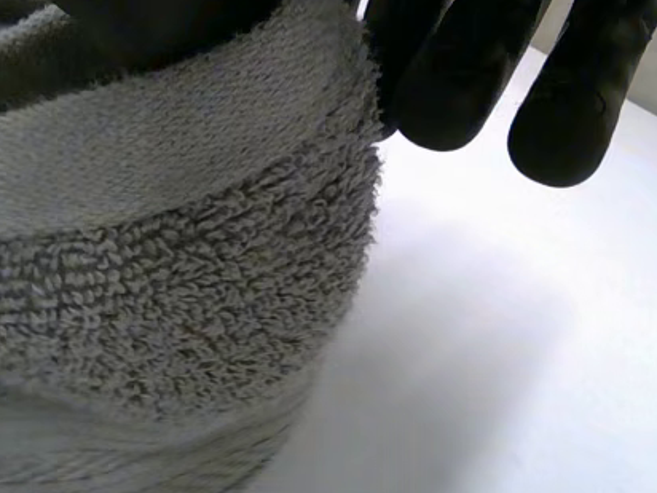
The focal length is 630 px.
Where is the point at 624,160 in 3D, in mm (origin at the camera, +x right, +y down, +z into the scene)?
(228, -66, 468)

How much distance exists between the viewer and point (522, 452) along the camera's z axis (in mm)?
199

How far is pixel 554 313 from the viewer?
25.7cm

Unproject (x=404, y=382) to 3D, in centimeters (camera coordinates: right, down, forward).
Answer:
(2.5, 4.3, 20.5)

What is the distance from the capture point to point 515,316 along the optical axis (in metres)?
0.248

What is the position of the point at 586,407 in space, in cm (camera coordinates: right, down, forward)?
(9.1, 5.6, 22.2)

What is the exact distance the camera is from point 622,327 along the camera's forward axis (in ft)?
0.866

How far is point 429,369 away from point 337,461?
53mm

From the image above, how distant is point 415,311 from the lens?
23.3 cm

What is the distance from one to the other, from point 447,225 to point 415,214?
0.015m

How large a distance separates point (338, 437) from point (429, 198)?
14.7 centimetres

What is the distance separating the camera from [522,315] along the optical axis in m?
0.250

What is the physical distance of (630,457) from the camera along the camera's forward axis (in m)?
0.211

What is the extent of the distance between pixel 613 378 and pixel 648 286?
0.275 ft

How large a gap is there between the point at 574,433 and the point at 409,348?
0.202 ft

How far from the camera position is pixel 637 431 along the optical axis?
8.68 inches

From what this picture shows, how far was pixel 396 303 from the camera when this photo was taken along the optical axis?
233 millimetres

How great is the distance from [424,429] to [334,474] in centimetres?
3.6
